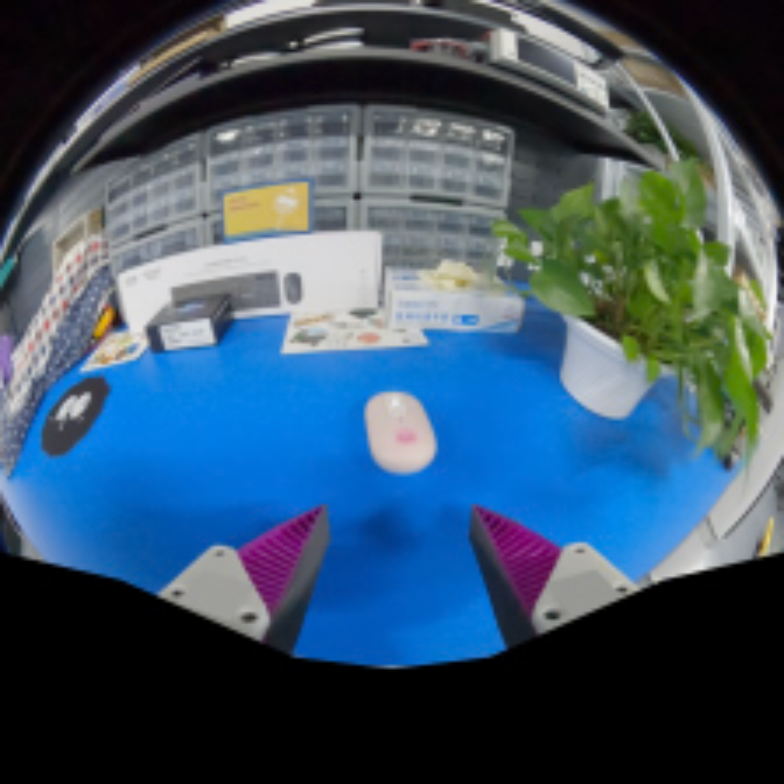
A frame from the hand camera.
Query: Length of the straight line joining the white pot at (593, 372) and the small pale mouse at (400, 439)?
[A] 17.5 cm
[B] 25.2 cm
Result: B
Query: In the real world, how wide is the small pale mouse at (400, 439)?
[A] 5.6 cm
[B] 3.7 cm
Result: A
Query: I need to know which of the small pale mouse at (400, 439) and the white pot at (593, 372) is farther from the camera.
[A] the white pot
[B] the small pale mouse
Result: A
